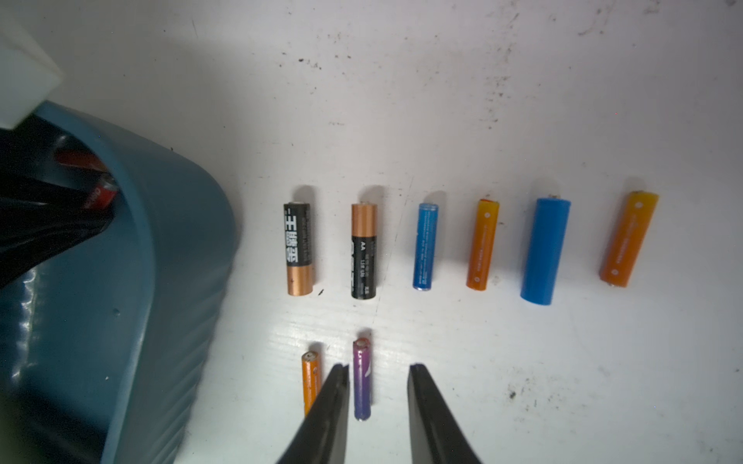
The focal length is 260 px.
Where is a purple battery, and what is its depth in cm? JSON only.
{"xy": [362, 345], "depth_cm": 15.0}
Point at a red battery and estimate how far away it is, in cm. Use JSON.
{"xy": [99, 200], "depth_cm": 15.3}
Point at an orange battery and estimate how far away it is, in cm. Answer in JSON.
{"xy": [636, 216], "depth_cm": 12.3}
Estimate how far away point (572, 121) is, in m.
0.13
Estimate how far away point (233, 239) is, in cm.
15.5
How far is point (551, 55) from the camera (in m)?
0.13
